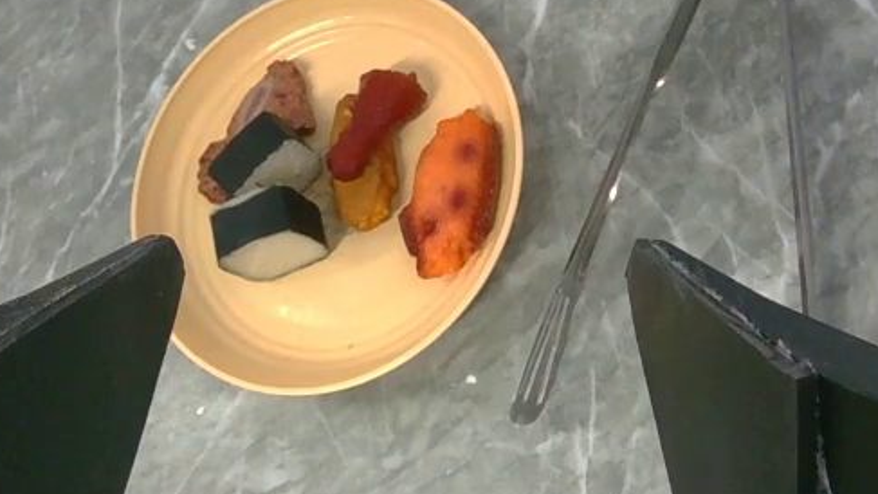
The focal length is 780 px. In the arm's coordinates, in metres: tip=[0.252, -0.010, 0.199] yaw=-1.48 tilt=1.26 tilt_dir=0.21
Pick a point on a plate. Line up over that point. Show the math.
Plate: pixel (341, 323)
Going straight down, the gripper lands at: (587, 362)
Offset right in the picture ≈ -0.109 m
Offset up in the picture ≈ 0.020 m
Picture right, in the arm's axes = (cos(yaw), sin(yaw)) = (cos(-1.48), sin(-1.48)) = (0.091, -0.996)
Picture up, in the arm's axes = (-sin(yaw), cos(yaw)) = (0.996, 0.091)
Move = offset right · picture right + offset up · picture up = -0.109 · (0.091, -0.996) + 0.020 · (0.996, 0.091) = (0.010, 0.110) m
New position = tip + move = (0.252, -0.010) + (0.010, 0.110) = (0.262, 0.100) m
Length of the move = √(0.010² + 0.110²) = 0.110 m
Already lined up (within 0.02 m)? 0.110 ≥ 0.02, so no
